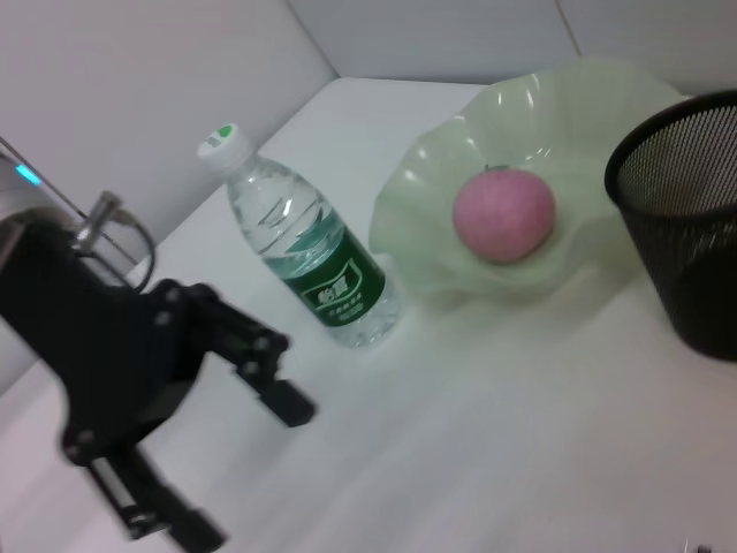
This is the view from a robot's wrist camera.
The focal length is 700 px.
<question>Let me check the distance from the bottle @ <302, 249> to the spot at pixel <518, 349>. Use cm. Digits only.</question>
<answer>15</answer>
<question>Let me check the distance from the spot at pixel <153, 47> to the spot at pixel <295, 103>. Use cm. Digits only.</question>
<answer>19</answer>
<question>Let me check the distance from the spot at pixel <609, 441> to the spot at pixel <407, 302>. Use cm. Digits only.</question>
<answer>20</answer>
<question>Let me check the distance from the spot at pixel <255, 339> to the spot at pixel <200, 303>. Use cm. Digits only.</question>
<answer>3</answer>
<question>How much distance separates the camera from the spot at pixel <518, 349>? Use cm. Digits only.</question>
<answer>42</answer>
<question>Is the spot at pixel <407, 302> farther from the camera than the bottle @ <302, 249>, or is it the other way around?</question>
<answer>spot at pixel <407, 302></answer>
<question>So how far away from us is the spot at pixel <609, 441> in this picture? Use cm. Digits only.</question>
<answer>35</answer>
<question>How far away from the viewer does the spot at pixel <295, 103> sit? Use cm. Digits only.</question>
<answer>91</answer>
